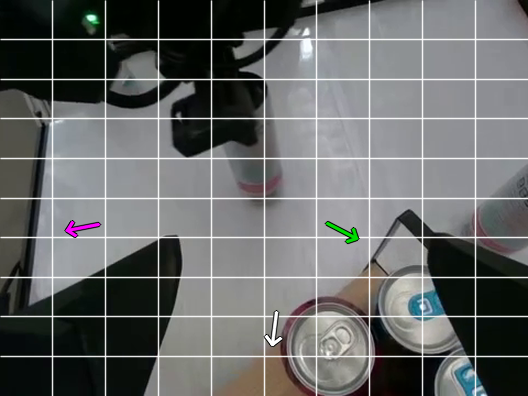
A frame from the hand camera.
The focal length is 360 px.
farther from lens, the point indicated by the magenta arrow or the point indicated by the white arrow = the point indicated by the magenta arrow
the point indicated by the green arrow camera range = 41.4 centimeters
